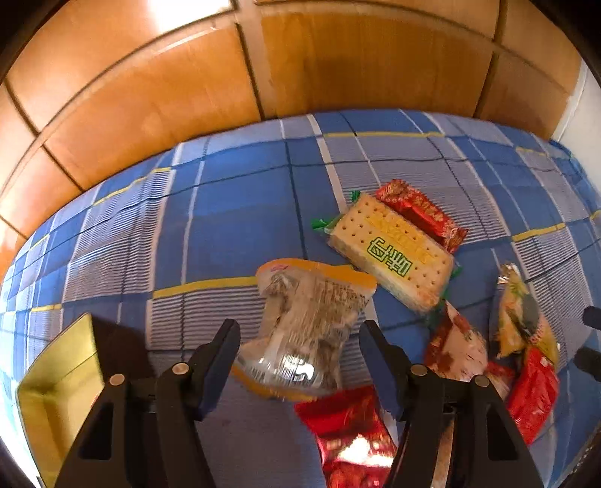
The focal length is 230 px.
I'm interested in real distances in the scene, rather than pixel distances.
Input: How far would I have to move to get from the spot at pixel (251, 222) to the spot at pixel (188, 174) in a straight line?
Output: 11 centimeters
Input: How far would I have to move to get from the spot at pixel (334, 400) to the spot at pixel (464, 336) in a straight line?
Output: 9 centimeters
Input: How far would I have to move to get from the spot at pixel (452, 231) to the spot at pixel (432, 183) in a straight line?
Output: 6 centimeters
